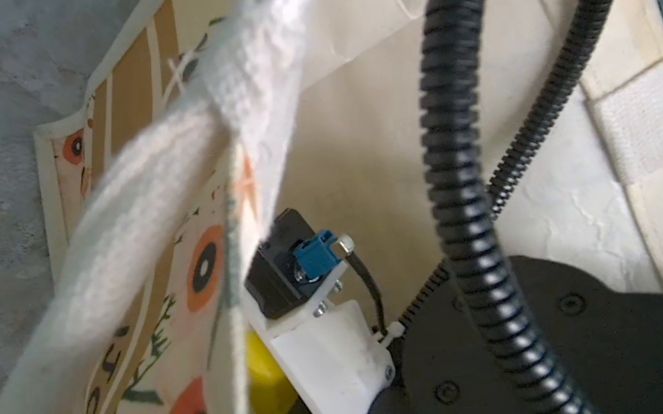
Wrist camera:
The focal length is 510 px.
Tell me the distance from the viewpoint to the surface at (546, 74). Answer: roughly 229 millimetres
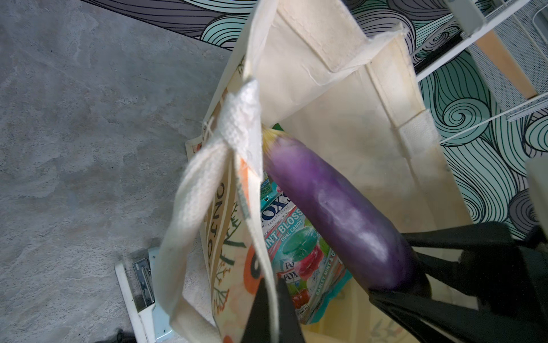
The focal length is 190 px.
Tell me the distance from the viewpoint to the surface at (334, 172). Answer: roughly 145 millimetres
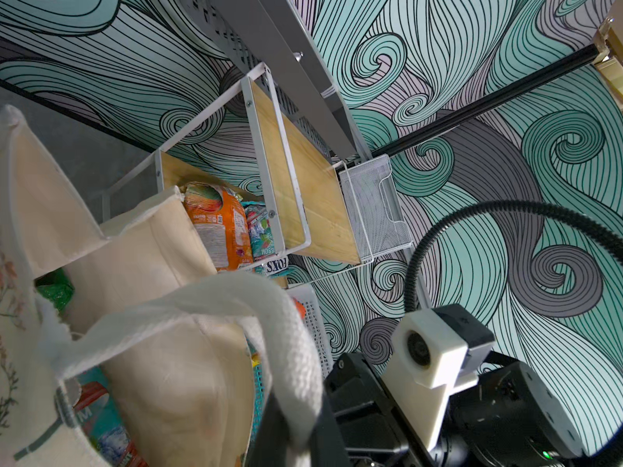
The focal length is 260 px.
Tell me the distance from the viewpoint to the surface at (526, 146). Answer: roughly 744 millimetres
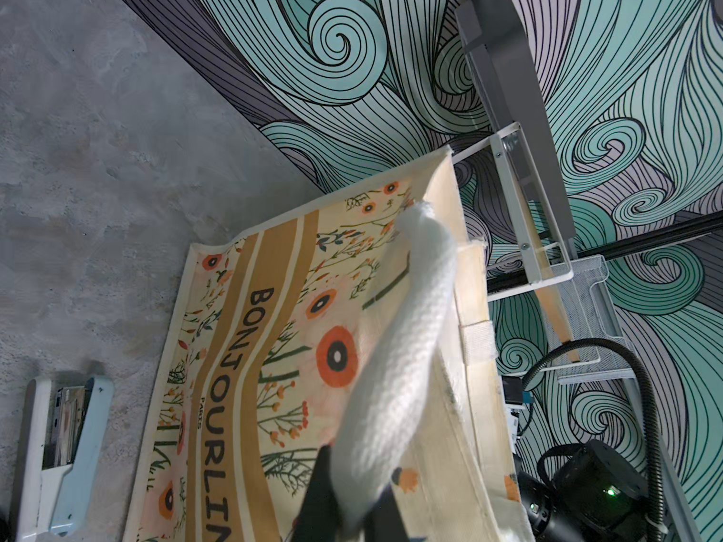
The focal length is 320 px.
Tell me the distance from the viewpoint to the surface at (528, 1). Answer: roughly 452 millimetres
